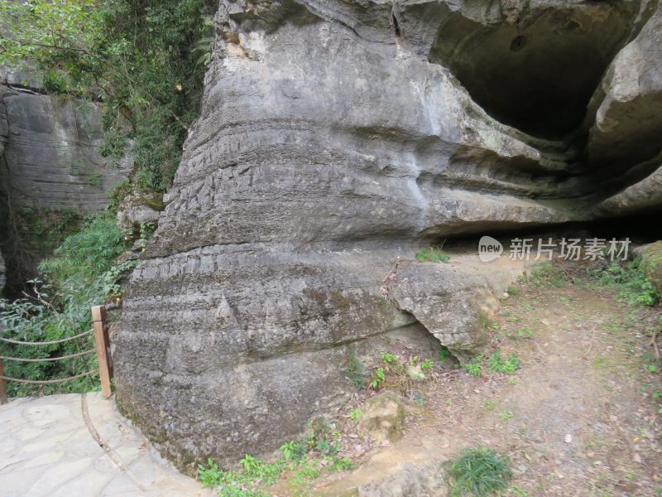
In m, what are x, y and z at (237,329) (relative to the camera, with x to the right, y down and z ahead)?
(-0.89, 0.76, 3.25)

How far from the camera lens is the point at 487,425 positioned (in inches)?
124

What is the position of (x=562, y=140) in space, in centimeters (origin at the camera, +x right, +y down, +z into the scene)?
(475, -222, 706)

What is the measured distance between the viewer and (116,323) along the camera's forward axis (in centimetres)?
588

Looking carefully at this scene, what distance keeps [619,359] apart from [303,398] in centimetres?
318

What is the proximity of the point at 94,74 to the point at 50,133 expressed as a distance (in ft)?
19.9

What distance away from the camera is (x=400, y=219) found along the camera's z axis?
4.39 m

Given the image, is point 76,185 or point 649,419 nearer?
point 649,419

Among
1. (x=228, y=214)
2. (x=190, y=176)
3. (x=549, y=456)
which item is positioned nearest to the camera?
(x=549, y=456)

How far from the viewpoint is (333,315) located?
353cm

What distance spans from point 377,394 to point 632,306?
3.30 meters

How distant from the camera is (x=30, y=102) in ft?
37.7

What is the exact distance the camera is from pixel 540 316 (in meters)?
4.32

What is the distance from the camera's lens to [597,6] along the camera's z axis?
4863 millimetres

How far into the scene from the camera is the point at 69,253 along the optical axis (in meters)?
9.04

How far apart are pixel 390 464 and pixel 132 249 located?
21.8ft

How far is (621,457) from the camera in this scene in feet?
8.86

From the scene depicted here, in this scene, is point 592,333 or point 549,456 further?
point 592,333

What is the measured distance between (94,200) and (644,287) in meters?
14.9

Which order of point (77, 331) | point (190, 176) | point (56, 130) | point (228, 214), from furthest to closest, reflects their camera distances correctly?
point (56, 130) → point (77, 331) → point (190, 176) → point (228, 214)

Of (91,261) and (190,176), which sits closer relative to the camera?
(190,176)

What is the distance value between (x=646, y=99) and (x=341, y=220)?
13.0 feet

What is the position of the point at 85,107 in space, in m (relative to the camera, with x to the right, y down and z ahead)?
(-6.11, -3.51, 8.55)
